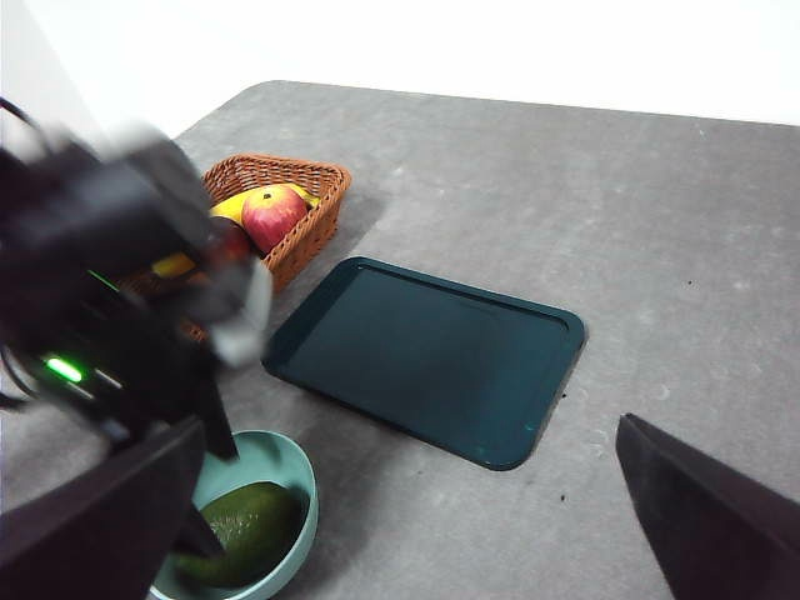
Am I, at my fingertips, closer than 20 inches to the teal bowl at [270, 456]? Write 1 for yes and 0 for no.
1

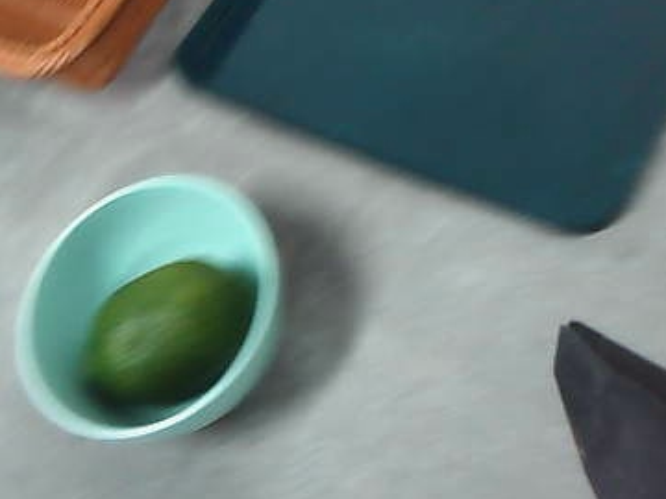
Am I, at my fingertips, closer than 8.6 inches to the dark tray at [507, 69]? Write 1 for yes and 0 for no.
0

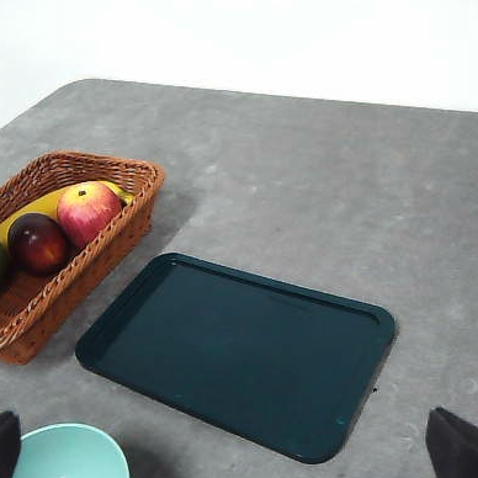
Am I, at my fingertips, closer than 6.8 inches to the dark tray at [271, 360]? Write 1 for yes and 0 for no.
0

